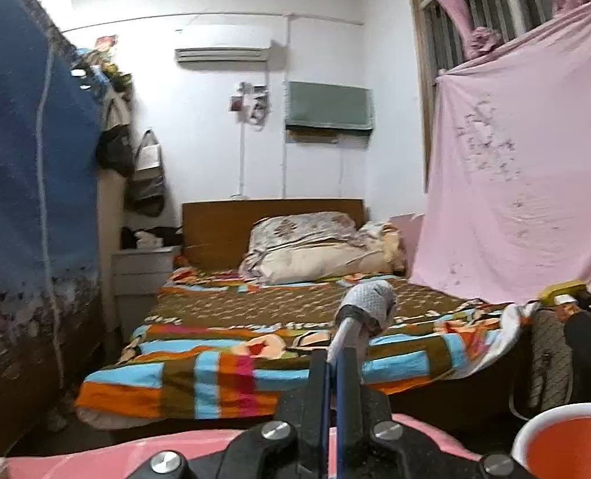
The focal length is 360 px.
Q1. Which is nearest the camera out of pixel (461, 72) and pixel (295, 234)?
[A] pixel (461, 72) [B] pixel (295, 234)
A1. A

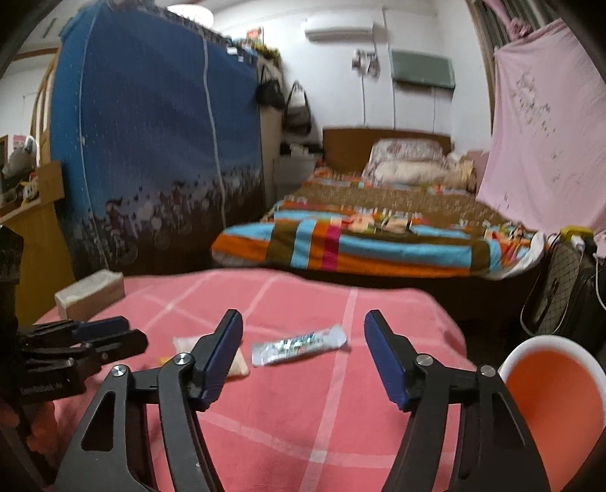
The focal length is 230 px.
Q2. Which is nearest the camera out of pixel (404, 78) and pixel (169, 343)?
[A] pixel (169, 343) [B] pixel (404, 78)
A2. A

